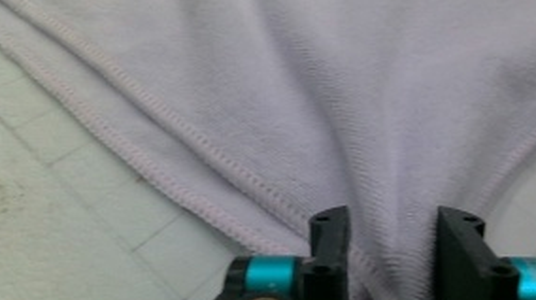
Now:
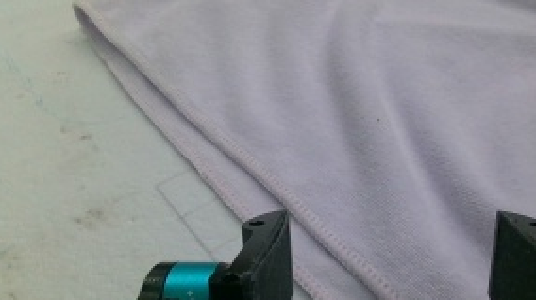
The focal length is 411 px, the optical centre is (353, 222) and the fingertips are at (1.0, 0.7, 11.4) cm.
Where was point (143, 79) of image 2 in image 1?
out of view
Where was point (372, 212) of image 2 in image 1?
[199, 72]
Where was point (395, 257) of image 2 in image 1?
[216, 112]
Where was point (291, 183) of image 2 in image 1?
[111, 51]
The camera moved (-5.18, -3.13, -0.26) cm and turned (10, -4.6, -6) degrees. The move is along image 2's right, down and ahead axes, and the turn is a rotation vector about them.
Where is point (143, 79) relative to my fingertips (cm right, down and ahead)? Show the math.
In image 1: out of view, so can't triangulate
Depth ~ 23.7 cm
Right of the camera ~ -12.2 cm
Down from the camera ~ -8.4 cm
Offset = (right, down, depth) - fingertips = (-12.2, -8.4, 23.7) - (1.0, 0.7, 11.4) = (-13.2, -9.1, 12.3) cm
Would the fingertips close on that exact spot? no
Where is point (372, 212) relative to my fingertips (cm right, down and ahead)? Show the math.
In image 1: (199, 72)
Lens distortion: small
Without the rotation = (199, 72) rotated by (-10, 4.6, 6) degrees = (254, 139)
Shift in x = 254 - 372 = -118 px
Pixels from centre = 254 - 353 = -99 px
Depth = (focal length * move right - pixels from centre * move ahead) / shift = (411 * (-5.18) - (-99) * (-0.26)) / (-118) = (-2128.98 - 25.74) / (-118) = -2154.72 / (-118) = 18.3 cm
Right of the camera = (x - centre x) * depth / focal length = (372 - 353) * 18.3 / 411 = 0.8 cm
Down from the camera = (y - centre y) * depth / focal length = (212 - 222) * 18.3 / 411 = -0.4 cm
Offset = (right, down, depth) - fingertips = (0.8, -0.4, 18.3) - (1.0, 0.7, 11.4) = (-0.2, -1.1, 6.9) cm
Would the fingertips close on that exact spot? no
